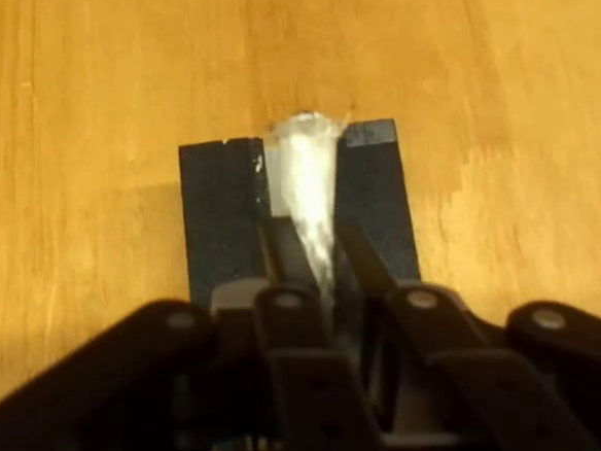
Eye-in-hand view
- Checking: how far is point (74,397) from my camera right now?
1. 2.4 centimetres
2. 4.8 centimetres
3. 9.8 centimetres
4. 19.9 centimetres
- 3.
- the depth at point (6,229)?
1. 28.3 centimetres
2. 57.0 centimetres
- 1.
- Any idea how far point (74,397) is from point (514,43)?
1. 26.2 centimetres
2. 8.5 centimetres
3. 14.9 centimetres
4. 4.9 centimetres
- 1.
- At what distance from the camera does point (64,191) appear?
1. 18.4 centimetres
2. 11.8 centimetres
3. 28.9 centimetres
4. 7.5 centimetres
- 3.
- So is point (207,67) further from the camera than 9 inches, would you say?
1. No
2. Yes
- 2.
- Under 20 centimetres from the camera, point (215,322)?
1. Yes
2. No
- 1.
